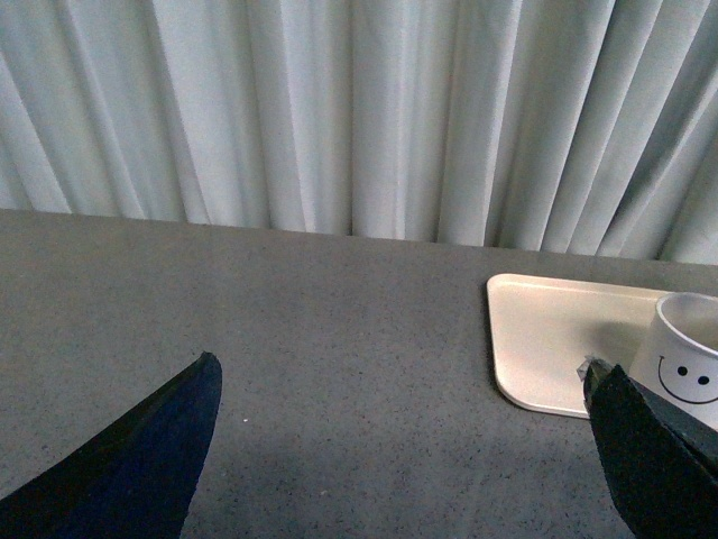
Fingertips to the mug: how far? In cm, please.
36.8 centimeters
